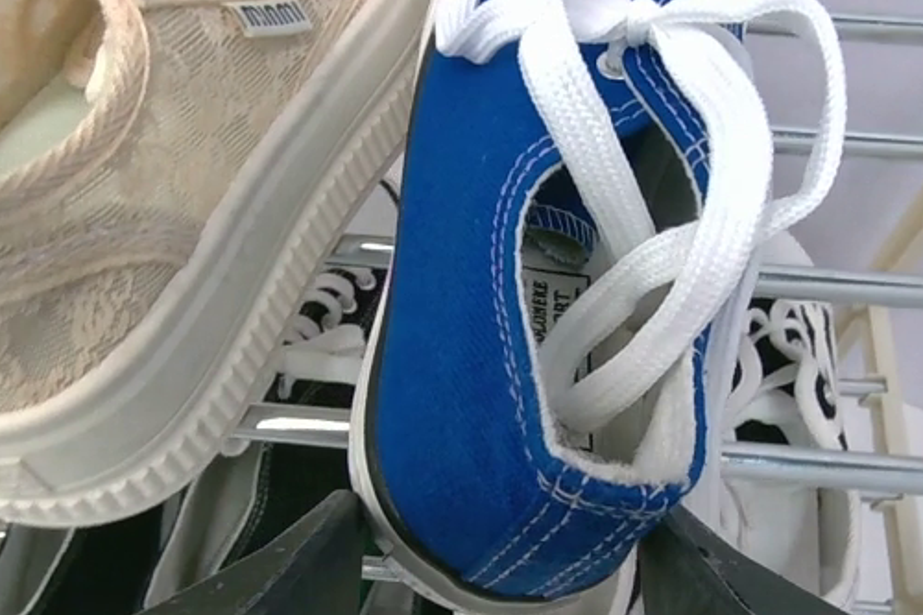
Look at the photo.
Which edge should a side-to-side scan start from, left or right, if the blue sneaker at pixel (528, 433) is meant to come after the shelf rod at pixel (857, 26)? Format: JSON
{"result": "right"}
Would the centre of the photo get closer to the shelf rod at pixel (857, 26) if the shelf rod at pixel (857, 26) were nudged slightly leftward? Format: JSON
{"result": "yes"}
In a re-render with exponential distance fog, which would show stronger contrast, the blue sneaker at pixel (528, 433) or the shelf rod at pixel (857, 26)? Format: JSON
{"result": "the blue sneaker"}
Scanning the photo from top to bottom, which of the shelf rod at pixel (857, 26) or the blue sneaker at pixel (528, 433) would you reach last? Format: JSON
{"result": "the blue sneaker"}
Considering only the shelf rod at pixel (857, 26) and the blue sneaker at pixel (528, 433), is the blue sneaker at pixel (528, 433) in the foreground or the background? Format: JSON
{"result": "the foreground"}
